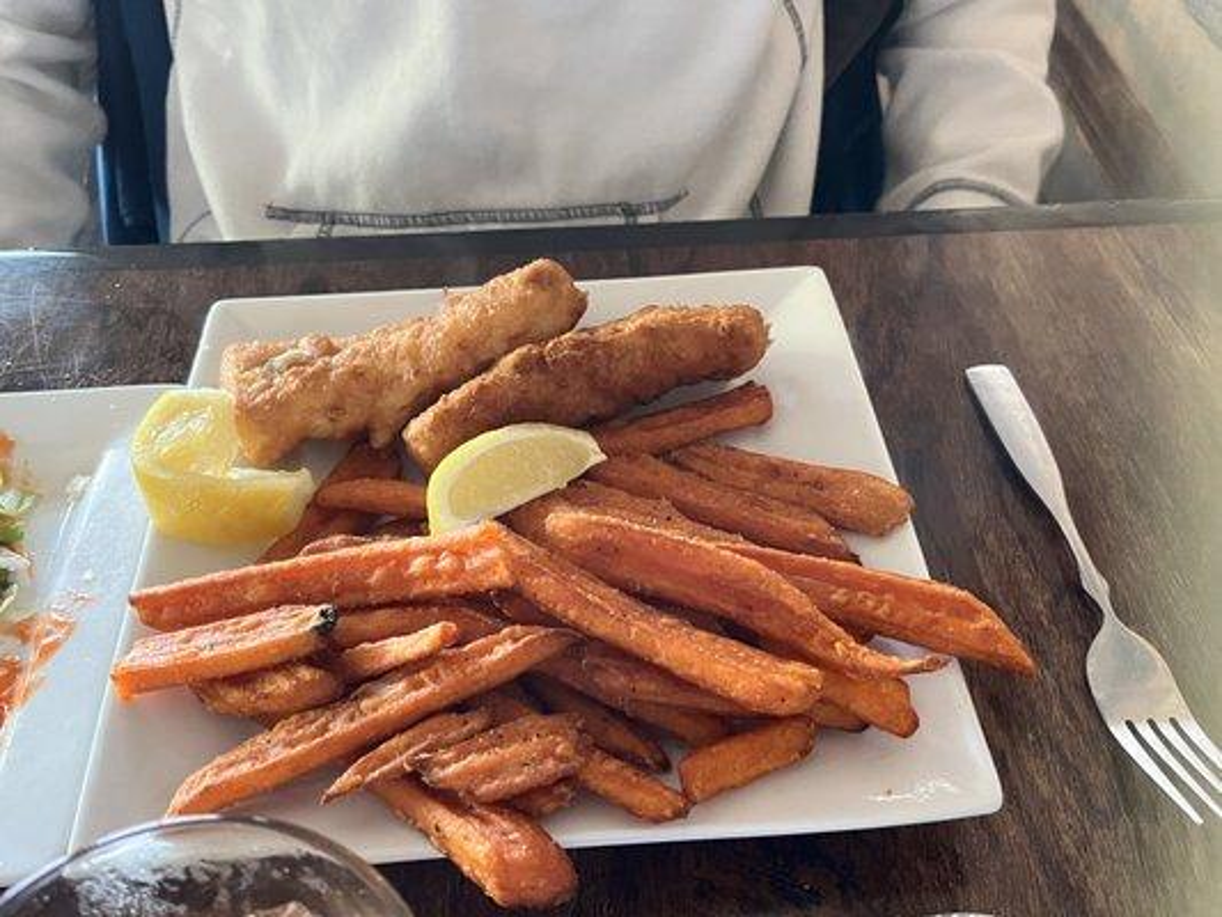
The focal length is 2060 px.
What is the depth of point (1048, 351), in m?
0.797
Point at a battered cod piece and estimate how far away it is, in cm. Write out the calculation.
Location: (390, 363)
Endpoints: (239, 418), (583, 294)
Span in pixels = √((583 − 239)² + (418 − 294)²) = 366 px
Physical span ≈ 12.9 cm
Depth = focal length × physical span ÷ span in pixels = 2060 × 12.9 ÷ 366 = 72.6 cm
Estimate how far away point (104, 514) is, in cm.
71.4
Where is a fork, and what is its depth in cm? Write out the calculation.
Location: (1115, 647)
Endpoints: (987, 367), (1197, 821)
Span in pixels = √((1197 − 987)² + (821 − 367)²) = 500 px
Physical span ≈ 15.9 cm
Depth = focal length × physical span ÷ span in pixels = 2060 × 15.9 ÷ 500 = 65.5 cm
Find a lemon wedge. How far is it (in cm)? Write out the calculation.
Location: (209, 475)
Endpoints: (143, 420), (283, 533)
Span in pixels = √((283 − 143)² + (533 − 420)²) = 180 px
Physical span ≈ 6.0 cm
Depth = focal length × physical span ÷ span in pixels = 2060 × 6.0 ÷ 180 = 68.7 cm
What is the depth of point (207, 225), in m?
0.930
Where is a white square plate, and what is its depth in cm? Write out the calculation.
Location: (748, 812)
Endpoints: (122, 640), (920, 571)
Span in pixels = √((920 − 122)² + (640 − 571)²) = 801 px
Physical span ≈ 23.8 cm
Depth = focal length × physical span ÷ span in pixels = 2060 × 23.8 ÷ 801 = 61.2 cm
